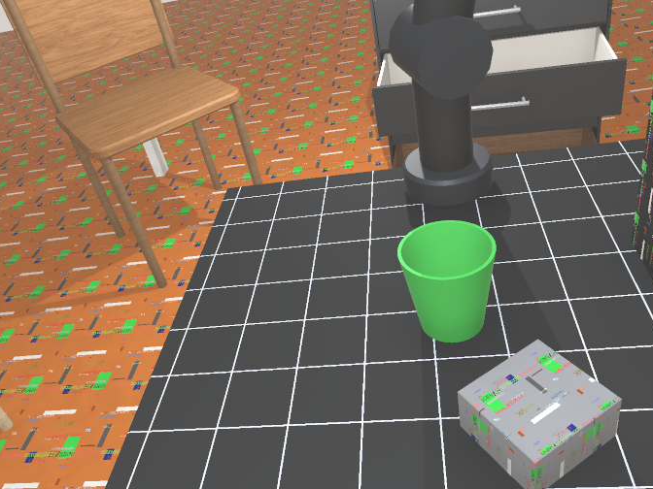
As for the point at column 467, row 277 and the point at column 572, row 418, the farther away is the point at column 467, row 277.
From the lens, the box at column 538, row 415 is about 0.393 meters away.
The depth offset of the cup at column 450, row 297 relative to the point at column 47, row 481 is -0.795 meters.
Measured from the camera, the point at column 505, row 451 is 0.396 meters away.
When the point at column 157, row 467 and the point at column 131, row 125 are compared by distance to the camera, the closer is the point at column 157, row 467.
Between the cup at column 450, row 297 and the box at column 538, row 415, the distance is 0.113 meters.
